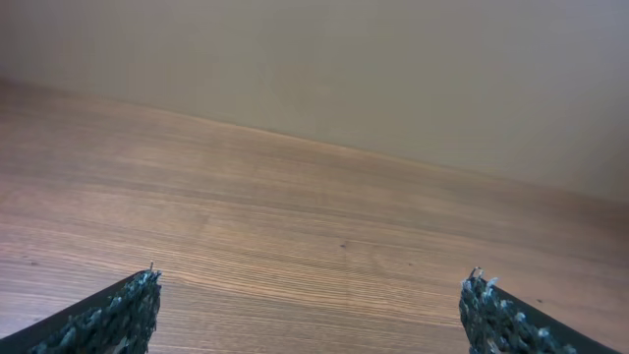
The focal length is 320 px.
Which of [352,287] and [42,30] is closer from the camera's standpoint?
[352,287]

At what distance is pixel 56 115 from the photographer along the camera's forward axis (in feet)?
1.617

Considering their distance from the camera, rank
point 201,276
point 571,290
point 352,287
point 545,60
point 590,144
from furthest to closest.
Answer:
1. point 590,144
2. point 545,60
3. point 571,290
4. point 352,287
5. point 201,276

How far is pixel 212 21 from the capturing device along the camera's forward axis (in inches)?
20.75

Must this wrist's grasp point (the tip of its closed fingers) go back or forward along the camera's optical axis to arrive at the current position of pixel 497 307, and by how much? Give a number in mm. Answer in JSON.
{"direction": "back", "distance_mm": 18}

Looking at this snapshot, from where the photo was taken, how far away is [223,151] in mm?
510

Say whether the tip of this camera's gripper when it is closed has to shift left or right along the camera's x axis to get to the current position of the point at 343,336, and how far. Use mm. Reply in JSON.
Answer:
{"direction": "right", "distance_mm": 26}

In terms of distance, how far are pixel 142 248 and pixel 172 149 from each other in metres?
0.209

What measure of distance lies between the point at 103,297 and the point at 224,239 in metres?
0.281

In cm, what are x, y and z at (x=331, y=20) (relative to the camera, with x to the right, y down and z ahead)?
(2.7, -26.2, 52.7)

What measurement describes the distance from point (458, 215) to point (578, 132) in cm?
35.5

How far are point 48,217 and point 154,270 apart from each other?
0.429 feet

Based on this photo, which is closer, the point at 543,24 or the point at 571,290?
the point at 571,290

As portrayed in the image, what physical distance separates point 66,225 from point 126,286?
0.308 meters

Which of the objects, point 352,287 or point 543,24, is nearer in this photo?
point 352,287

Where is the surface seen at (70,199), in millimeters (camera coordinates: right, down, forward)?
(-269, 23, 346)

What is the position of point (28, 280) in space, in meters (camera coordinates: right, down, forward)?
(-0.234, 0.084, 0.257)

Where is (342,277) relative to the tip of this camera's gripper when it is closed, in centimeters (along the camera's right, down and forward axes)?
(3.0, 7.2, 24.3)

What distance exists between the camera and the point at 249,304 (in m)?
0.285

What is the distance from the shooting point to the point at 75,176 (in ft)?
1.245

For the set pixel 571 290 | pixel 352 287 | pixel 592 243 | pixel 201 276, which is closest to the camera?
pixel 201 276

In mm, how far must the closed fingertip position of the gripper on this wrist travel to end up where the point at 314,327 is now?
208

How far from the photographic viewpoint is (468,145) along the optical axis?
25.23 inches

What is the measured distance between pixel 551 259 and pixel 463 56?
355 mm

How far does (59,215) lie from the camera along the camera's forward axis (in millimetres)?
322

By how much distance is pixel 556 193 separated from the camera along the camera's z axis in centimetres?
67.9

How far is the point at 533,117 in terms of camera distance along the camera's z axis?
2.008 feet
